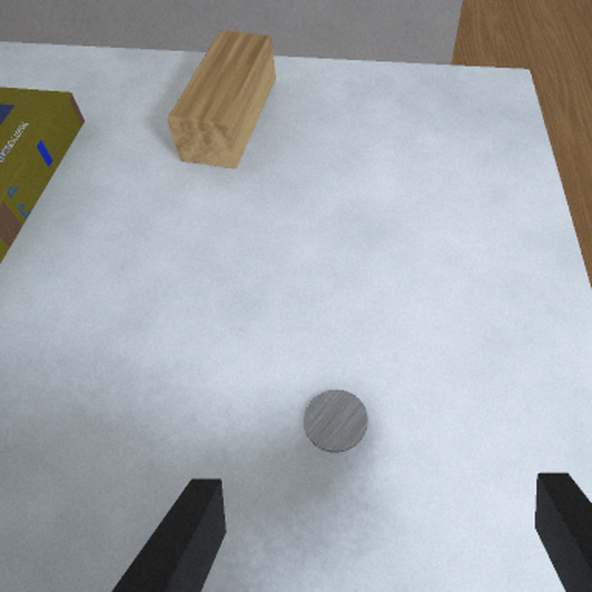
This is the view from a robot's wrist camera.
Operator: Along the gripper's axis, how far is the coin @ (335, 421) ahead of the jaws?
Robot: It's 0.075 m.
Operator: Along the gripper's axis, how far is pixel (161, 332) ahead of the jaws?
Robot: It's 0.103 m.
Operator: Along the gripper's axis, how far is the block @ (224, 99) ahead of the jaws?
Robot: It's 0.174 m.
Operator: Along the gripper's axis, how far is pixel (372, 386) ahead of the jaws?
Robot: It's 0.089 m.
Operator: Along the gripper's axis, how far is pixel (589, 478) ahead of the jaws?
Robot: It's 0.066 m.
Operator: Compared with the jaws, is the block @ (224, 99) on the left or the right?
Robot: Going by the photo, left.
